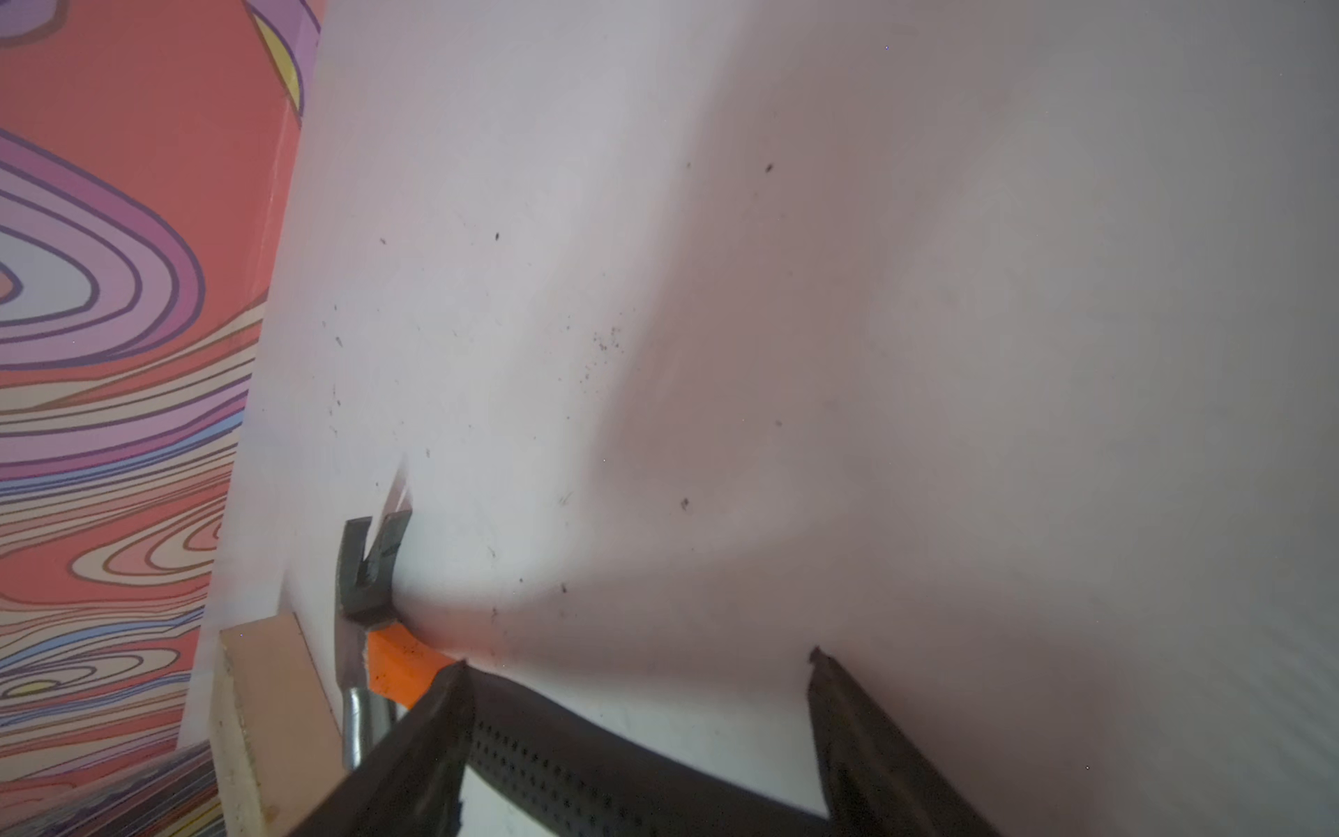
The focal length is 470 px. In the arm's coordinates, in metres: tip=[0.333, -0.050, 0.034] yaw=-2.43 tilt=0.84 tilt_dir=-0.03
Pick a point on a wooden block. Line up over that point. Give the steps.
Wooden block: at (272, 722)
Going straight down, the gripper lands at: (714, 646)
Offset right in the picture ≈ -0.273 m
Offset up in the picture ≈ -0.100 m
Picture right, in the arm's axes = (cos(yaw), sin(yaw)) = (cos(-2.43), sin(-2.43)) = (-0.757, -0.653)
Picture up, in the arm's axes = (-sin(yaw), cos(yaw)) = (0.653, -0.757)
Move = offset right × picture right + offset up × picture up = -0.273 × (-0.757, -0.653) + (-0.100) × (0.653, -0.757) = (0.141, 0.254) m
Target = tip + move = (0.333, -0.050) + (0.141, 0.254) = (0.474, 0.204) m
Distance to move = √(0.141² + 0.254²) = 0.291 m
Lined up to begin with (within 0.02 m)? 0.291 ≥ 0.02, so no
